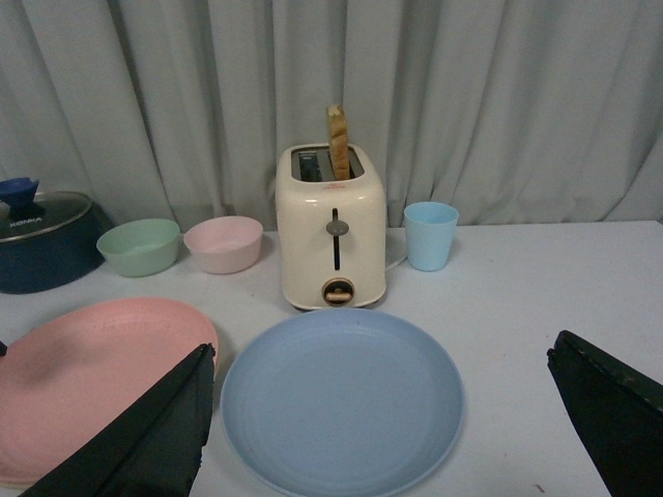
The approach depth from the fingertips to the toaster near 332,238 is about 334mm.
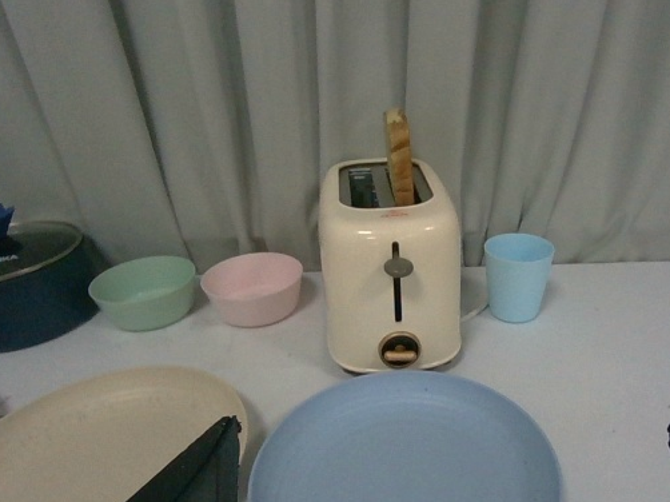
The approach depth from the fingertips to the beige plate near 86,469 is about 224mm.
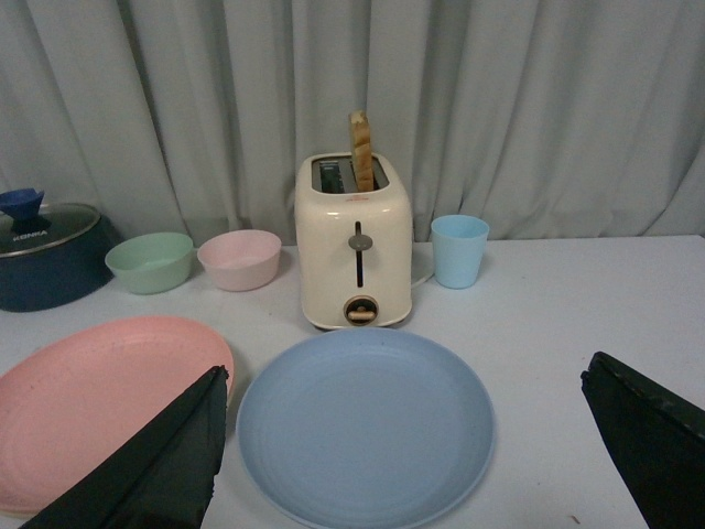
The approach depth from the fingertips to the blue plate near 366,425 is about 201mm.
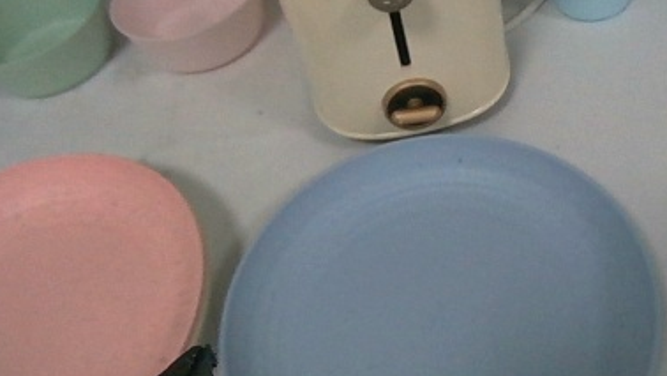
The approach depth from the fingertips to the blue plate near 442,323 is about 216mm.
